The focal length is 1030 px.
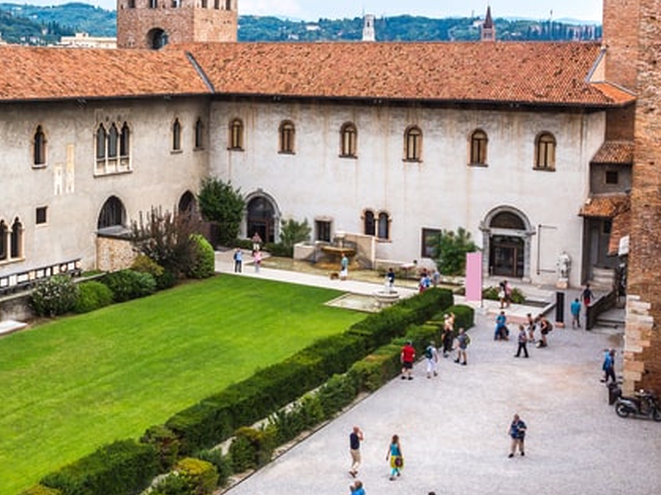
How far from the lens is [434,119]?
147 ft

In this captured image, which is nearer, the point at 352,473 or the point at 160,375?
the point at 352,473

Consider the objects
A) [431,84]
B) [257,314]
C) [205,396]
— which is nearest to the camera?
[205,396]

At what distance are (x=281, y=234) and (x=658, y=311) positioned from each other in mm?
23508

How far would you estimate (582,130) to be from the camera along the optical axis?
138ft

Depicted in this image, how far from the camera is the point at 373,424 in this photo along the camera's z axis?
92.2 ft

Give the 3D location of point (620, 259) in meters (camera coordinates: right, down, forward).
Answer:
(10.95, 0.35, 41.50)

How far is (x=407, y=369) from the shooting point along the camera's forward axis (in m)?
32.3

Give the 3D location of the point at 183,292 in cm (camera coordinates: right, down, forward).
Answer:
(-587, 179, 4114)

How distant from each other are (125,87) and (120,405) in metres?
19.2

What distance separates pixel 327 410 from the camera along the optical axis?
2816cm

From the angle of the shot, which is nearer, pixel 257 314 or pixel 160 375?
pixel 160 375

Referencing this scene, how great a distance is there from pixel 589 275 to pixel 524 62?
9.31 metres

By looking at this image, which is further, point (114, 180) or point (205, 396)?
point (114, 180)

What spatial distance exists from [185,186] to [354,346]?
1884 cm

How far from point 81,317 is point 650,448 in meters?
19.3

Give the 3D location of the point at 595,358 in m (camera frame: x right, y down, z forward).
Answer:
(8.40, 3.49, 35.21)

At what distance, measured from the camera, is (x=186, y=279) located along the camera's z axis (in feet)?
142

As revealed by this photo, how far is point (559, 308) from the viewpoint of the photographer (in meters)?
40.1

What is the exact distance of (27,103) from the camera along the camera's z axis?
122 feet

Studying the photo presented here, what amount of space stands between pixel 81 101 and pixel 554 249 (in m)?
20.0

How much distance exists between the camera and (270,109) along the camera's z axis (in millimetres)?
48200

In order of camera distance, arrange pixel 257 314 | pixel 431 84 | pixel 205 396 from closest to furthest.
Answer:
1. pixel 205 396
2. pixel 257 314
3. pixel 431 84
